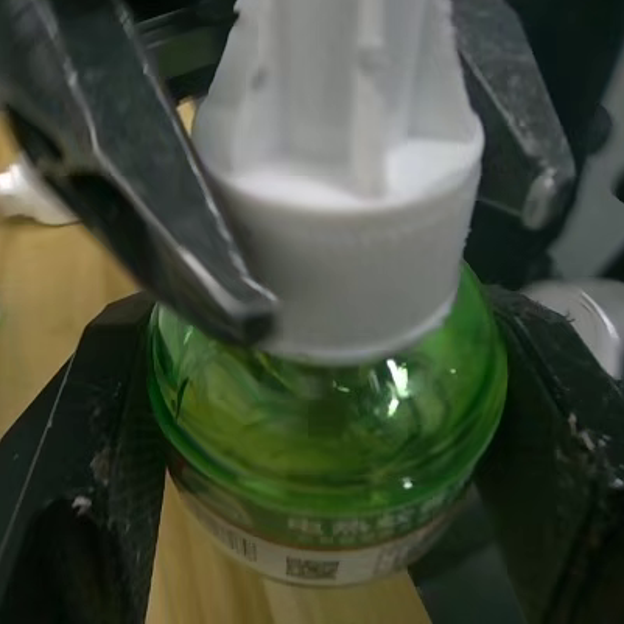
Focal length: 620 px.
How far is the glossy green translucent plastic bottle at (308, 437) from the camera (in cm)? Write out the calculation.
True span ≈ 3.7 cm
Edges: (170, 457), (499, 411)
Apparent span = sqrt((499 - 170)^2 + (457 - 411)^2) = 332 px
Depth = focal length * true span / apparent span = 620 * 3.7 / 332 = 6.9 cm
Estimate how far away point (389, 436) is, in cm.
6.5
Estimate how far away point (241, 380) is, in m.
0.065
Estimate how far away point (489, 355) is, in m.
0.069
